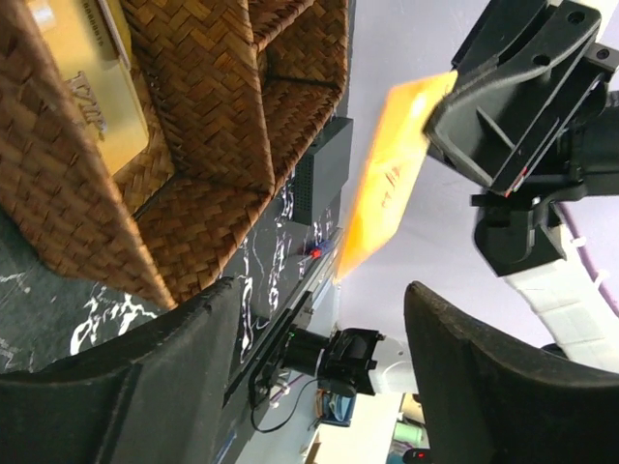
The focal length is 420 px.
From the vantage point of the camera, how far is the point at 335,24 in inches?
13.10

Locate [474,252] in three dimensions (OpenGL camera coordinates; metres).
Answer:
(0.298, -0.038, -0.741)

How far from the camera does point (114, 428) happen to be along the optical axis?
0.062 m

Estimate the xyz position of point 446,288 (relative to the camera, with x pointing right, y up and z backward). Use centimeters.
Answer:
(26.7, -11.0, -80.4)

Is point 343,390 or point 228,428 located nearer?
point 228,428

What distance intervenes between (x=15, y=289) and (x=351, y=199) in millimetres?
633

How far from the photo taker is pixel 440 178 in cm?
69.5

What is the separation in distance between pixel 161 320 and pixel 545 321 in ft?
1.257

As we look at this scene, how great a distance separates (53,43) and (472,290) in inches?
29.90

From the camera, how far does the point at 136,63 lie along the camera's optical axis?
0.245 metres

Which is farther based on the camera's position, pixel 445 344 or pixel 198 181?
pixel 198 181

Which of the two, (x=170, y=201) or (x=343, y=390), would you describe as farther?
(x=343, y=390)

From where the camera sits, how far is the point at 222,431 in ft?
1.635

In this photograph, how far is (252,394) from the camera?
1.823ft

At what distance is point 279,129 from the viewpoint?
0.333 m

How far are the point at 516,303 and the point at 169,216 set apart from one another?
683 mm

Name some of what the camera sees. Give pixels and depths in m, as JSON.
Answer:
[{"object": "held card", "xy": [388, 184], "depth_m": 0.176}]

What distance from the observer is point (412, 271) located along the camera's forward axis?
81.7 cm
